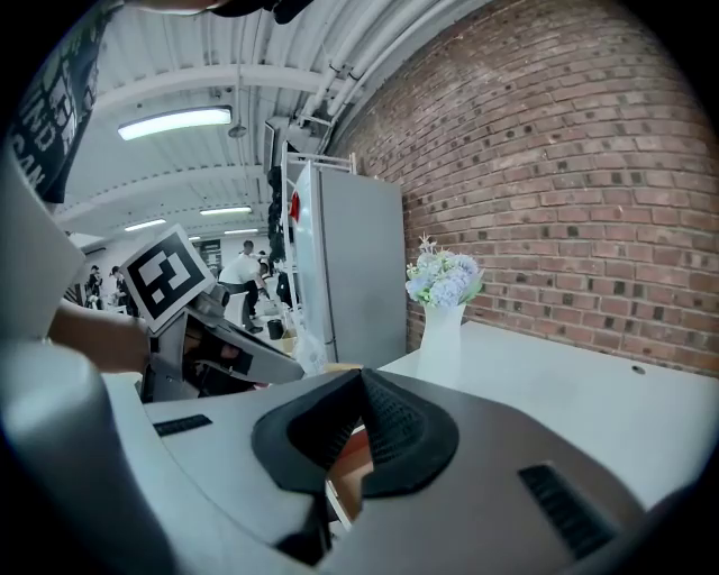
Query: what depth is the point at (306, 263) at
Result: roughly 86.1 cm
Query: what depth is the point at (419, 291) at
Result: roughly 26.9 cm
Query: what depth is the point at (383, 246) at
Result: roughly 90.8 cm
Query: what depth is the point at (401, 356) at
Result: roughly 109.3 cm
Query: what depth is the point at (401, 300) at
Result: roughly 102.8 cm
